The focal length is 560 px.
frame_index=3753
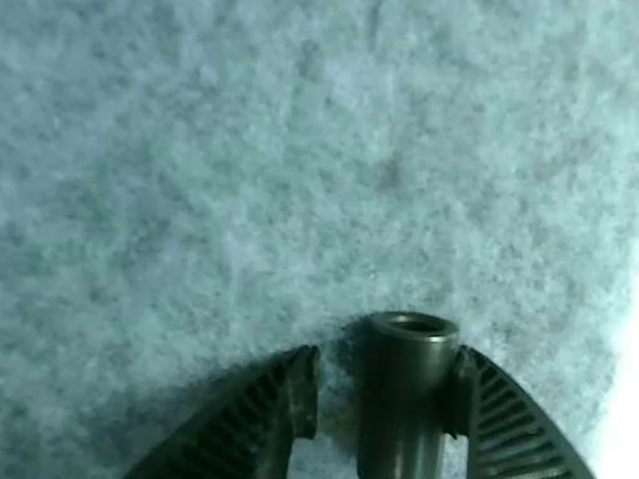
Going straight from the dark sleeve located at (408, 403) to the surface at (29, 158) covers 79 mm.
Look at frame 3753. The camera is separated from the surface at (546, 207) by 123 mm.
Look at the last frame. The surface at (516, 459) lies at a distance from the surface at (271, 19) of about 86 mm.
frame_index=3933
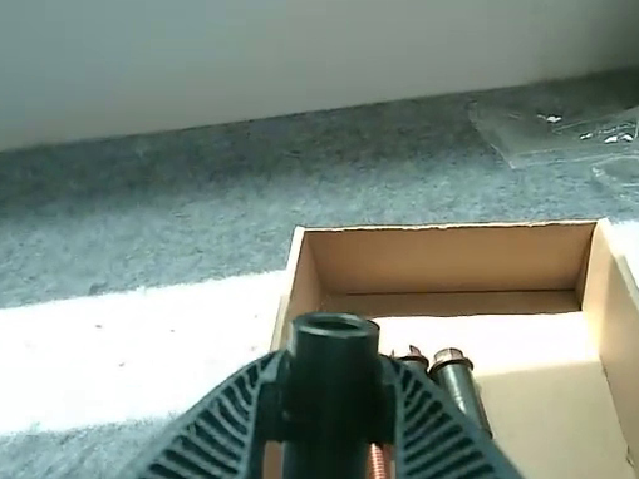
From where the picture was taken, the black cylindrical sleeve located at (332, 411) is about 116 mm away.
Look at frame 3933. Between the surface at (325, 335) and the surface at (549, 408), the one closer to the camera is the surface at (325, 335).
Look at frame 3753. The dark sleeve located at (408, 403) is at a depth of 106 mm.
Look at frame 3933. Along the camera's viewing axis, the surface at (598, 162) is 375 mm out.
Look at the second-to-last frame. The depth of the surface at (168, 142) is 104 mm.
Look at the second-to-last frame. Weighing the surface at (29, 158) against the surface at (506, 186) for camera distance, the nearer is the surface at (29, 158).
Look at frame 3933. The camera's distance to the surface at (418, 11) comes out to 425 mm.
